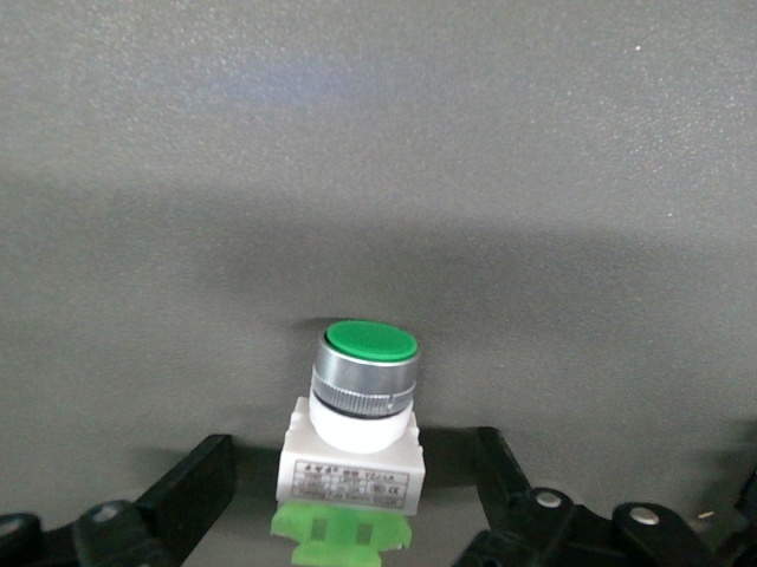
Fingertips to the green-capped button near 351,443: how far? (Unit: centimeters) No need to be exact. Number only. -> 5
